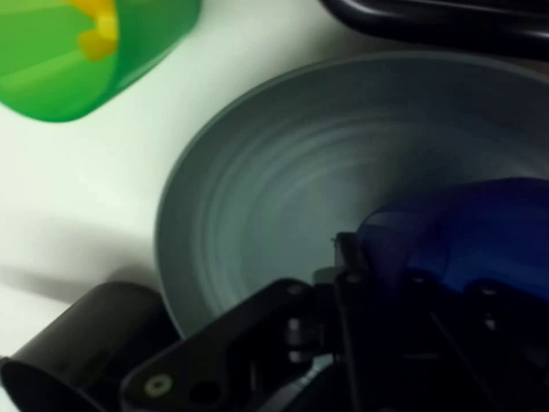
> Can you tell me which is farther away, the spot at pixel x=119, y=180 or the cup @ x=532, y=240?
The spot at pixel x=119, y=180.
> Now determine: the spot at pixel x=417, y=122 or the plate @ x=280, y=229, which is farther from the camera?
The plate @ x=280, y=229.
> Please report the distance between the lens and the spot at pixel x=43, y=36. Report lengths in mm.
About 178 mm.
